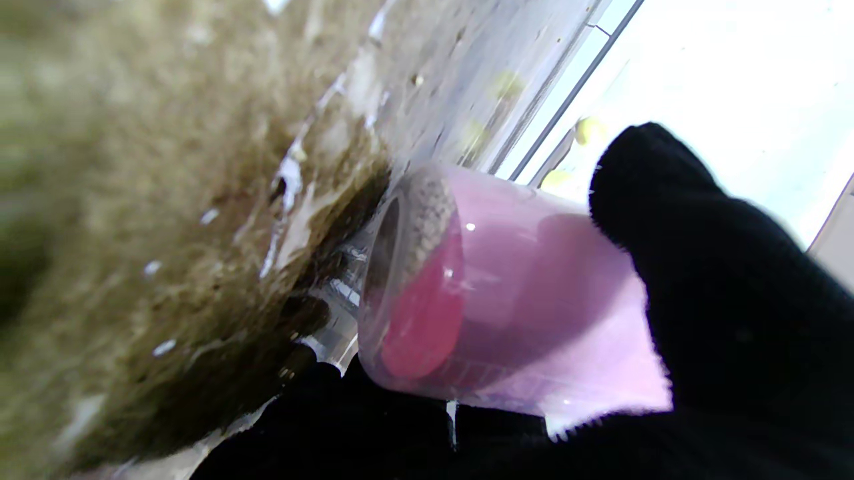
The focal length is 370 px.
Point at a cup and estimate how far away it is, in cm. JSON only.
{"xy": [494, 293], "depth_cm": 8.0}
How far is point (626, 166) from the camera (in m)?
0.070
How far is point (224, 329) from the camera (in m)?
0.072
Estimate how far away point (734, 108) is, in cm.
44.5
